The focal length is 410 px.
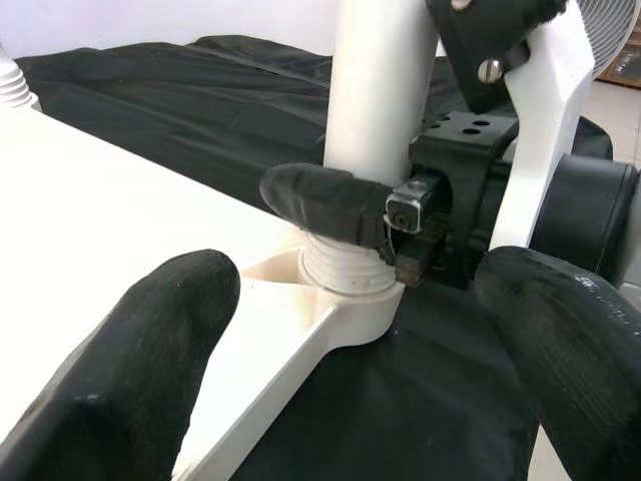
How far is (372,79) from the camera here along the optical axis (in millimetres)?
128

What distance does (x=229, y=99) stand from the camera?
43.5 centimetres

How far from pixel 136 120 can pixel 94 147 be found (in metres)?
0.096

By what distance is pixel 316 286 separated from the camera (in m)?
0.174

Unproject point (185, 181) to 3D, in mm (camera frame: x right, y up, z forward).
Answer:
(-89, 38, 258)

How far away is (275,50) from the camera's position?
0.599 m

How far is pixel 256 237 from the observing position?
0.749 ft

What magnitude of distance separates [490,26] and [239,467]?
163 millimetres

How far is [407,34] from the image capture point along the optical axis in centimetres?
12.1

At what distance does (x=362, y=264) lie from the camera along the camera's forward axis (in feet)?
0.525

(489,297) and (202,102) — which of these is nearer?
(489,297)

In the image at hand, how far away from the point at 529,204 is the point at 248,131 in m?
0.311

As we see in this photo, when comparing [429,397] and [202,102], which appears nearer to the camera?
[429,397]

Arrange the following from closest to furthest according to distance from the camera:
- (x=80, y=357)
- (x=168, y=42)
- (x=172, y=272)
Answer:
(x=80, y=357) → (x=172, y=272) → (x=168, y=42)

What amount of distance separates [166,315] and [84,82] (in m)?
0.470

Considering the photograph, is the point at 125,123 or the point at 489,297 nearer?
the point at 489,297

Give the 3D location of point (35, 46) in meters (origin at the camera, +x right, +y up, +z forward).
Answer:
(-0.328, 0.221, 0.454)

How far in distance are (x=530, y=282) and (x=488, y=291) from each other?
0.016 metres

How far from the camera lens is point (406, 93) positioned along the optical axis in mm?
131

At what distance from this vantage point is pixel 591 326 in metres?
0.065

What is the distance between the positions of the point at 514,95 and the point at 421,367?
138mm

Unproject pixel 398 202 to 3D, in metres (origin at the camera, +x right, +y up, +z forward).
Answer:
(0.020, 0.011, 0.111)

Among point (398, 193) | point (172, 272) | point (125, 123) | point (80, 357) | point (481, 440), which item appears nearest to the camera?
point (80, 357)
